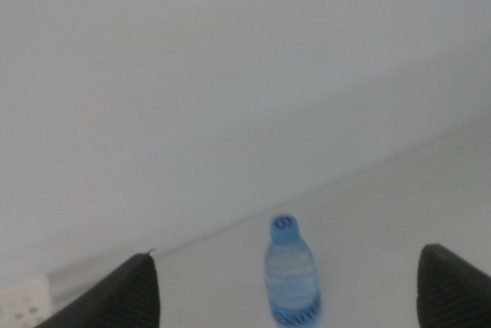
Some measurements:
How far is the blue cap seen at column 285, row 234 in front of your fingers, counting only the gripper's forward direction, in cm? approx. 30.0 centimetres
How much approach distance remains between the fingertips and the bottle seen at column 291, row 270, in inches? approx. 11.7 inches
